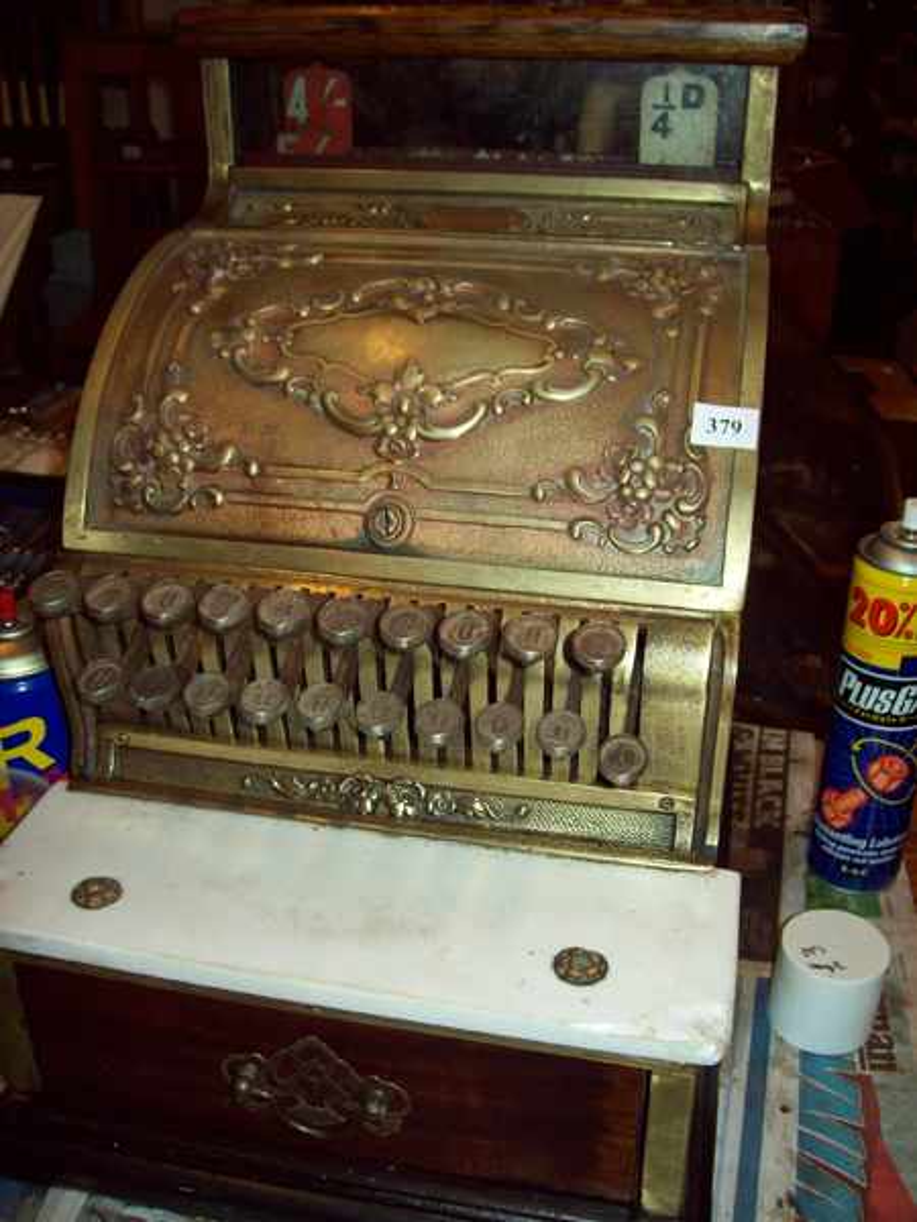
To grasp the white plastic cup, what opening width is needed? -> Approx. 63 mm.
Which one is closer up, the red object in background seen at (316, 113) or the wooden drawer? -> The wooden drawer.
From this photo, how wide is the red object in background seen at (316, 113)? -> Approx. 43 mm.
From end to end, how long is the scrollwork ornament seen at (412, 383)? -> Approx. 240 mm.
